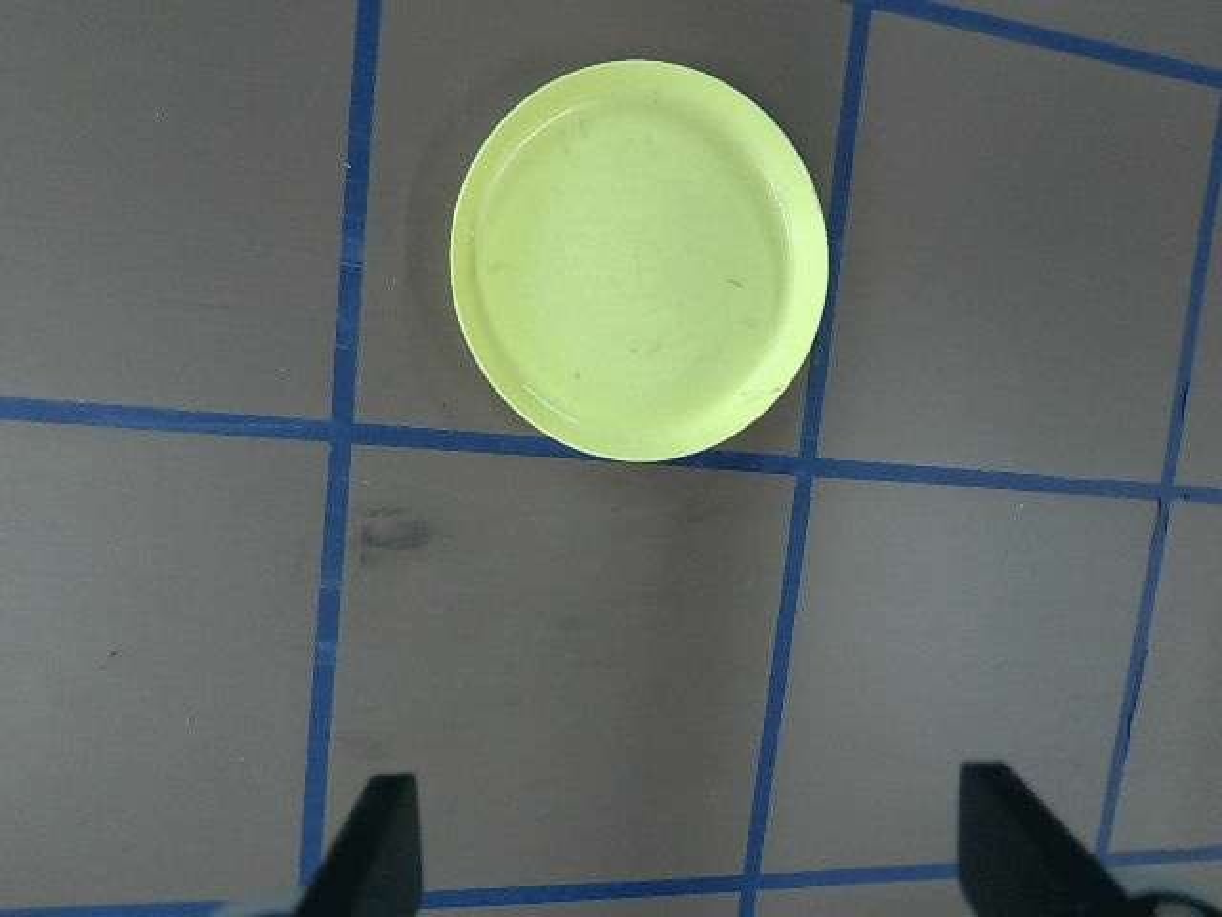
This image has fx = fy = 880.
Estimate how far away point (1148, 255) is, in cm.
50.3
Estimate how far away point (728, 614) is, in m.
0.47
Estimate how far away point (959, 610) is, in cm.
50.7
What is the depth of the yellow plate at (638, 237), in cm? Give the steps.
True size ≈ 18.6 cm
Edges: (638, 62), (638, 459)
Size in pixels = 459 − 62 = 397 px
Depth = focal length × true size / size in pixels = 880 × 18.6 / 397 = 41.2 cm
